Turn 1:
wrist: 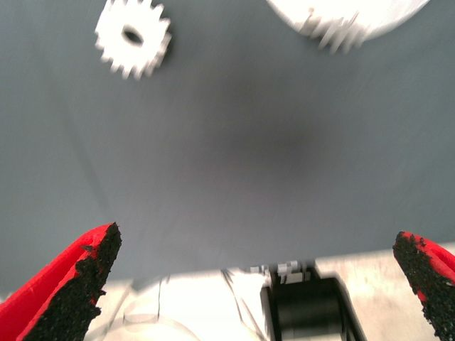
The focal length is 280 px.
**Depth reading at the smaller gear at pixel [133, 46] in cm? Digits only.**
18.9

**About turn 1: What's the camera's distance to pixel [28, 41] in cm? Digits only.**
18.8

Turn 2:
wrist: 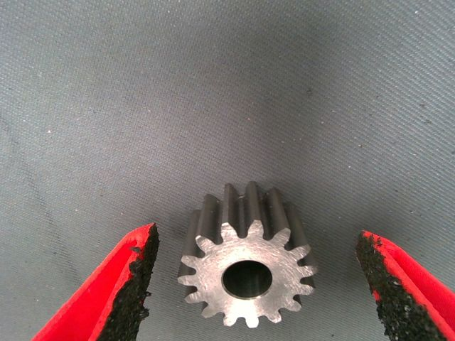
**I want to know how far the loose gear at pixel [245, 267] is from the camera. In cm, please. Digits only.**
9.3

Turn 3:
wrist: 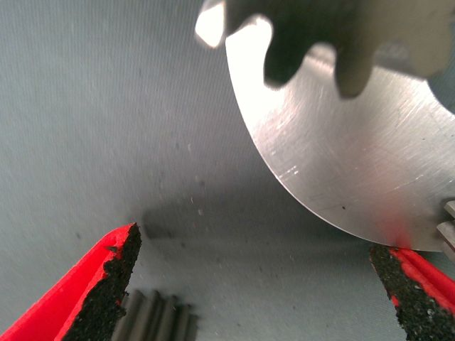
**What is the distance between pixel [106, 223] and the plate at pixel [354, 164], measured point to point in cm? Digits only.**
8.9

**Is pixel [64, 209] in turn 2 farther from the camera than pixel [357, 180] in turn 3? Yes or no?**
Yes

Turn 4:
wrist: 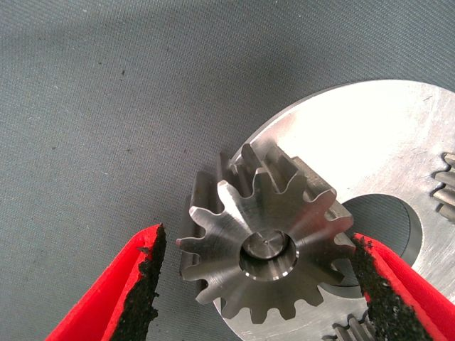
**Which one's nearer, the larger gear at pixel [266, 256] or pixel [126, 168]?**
larger gear at pixel [266, 256]

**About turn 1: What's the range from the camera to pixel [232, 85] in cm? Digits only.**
21.0

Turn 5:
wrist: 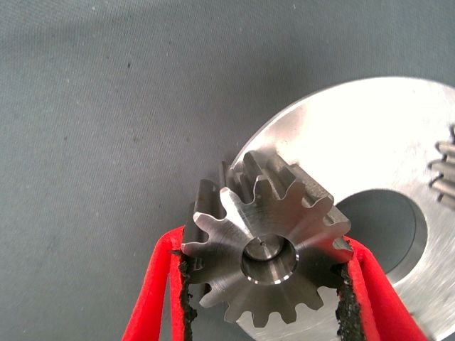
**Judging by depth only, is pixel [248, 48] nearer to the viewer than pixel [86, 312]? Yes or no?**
Yes

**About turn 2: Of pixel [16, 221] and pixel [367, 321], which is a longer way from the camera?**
pixel [367, 321]

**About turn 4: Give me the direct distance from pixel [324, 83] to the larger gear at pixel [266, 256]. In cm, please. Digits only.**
6.7

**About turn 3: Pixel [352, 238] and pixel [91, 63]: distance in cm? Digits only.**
10.1

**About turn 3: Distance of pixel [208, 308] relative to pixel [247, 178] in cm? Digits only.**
6.7

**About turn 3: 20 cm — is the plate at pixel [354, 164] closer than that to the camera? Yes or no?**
Yes

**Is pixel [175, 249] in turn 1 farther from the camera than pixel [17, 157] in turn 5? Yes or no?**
Yes

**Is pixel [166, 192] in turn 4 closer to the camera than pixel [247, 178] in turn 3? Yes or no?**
No

